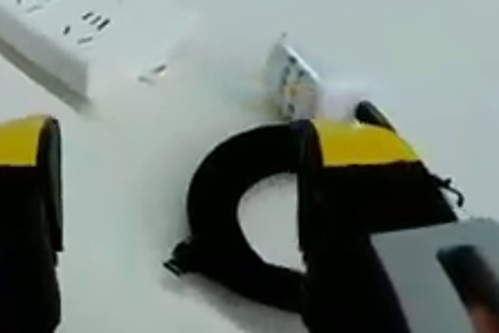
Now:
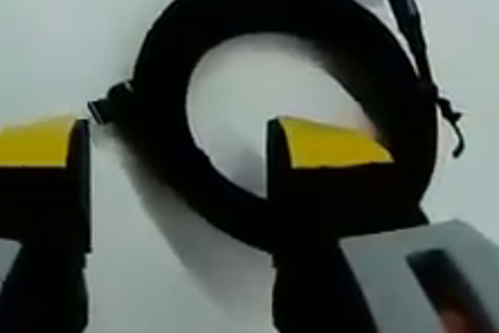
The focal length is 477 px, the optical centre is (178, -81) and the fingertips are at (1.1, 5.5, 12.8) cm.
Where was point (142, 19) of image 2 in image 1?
[176, 188]
